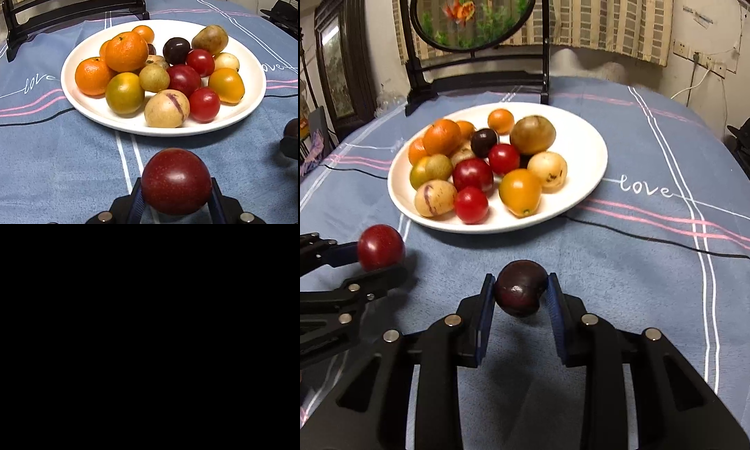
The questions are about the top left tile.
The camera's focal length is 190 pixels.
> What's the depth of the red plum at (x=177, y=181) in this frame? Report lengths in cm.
About 9.5 centimeters.
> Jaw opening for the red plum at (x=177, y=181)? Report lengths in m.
About 0.041 meters.
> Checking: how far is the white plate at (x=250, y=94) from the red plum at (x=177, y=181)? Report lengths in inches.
About 5.8 inches.
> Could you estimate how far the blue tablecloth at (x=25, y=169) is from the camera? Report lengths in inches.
About 5.2 inches.
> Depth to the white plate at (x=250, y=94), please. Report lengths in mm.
About 194 millimeters.
